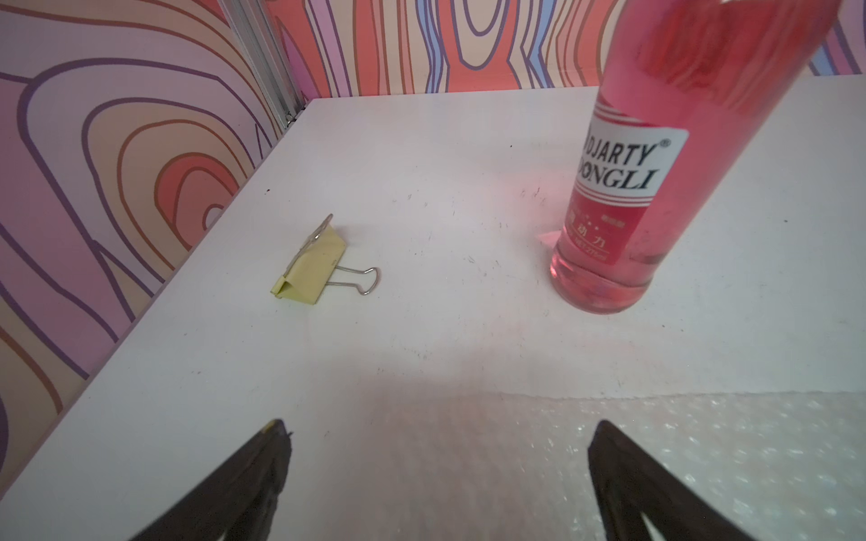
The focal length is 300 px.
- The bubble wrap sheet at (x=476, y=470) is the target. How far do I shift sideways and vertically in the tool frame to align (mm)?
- Move the gripper 20 mm to the right and 54 mm down.
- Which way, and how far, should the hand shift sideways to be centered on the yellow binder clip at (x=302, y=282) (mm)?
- 88 mm to the left, more or less.
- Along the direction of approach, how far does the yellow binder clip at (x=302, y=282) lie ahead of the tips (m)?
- Approximately 0.114 m.
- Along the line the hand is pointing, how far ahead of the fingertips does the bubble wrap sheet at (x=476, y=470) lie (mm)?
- Close to 23 mm.
